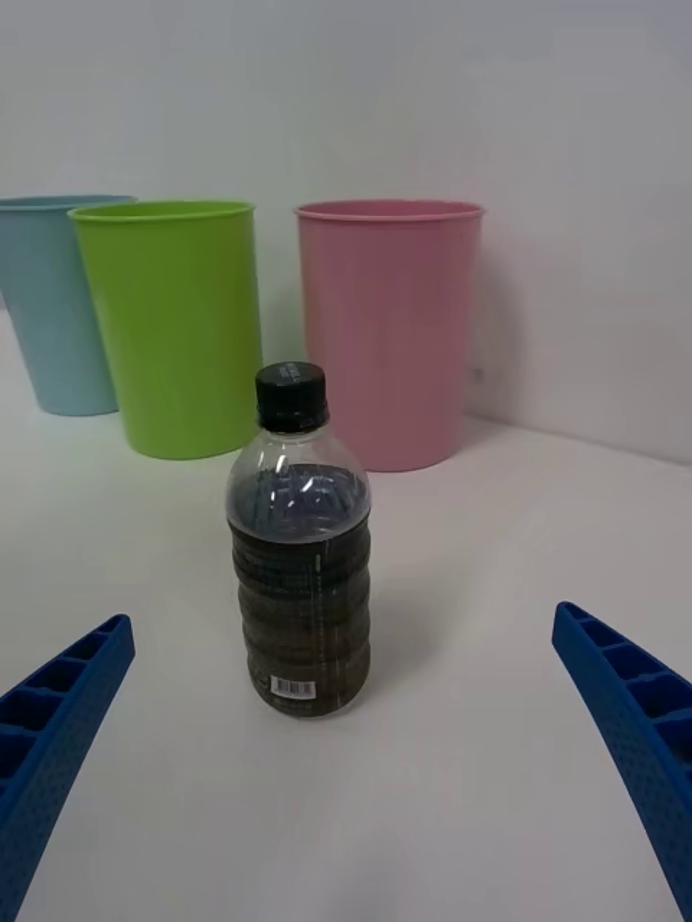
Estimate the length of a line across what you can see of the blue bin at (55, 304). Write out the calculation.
Real size ~ 26.2 cm
Edges: (65, 196), (65, 415)
Size in pixels = 415 - 196 = 219 px
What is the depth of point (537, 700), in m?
0.31
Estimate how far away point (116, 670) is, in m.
0.13
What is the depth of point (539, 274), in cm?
53.7
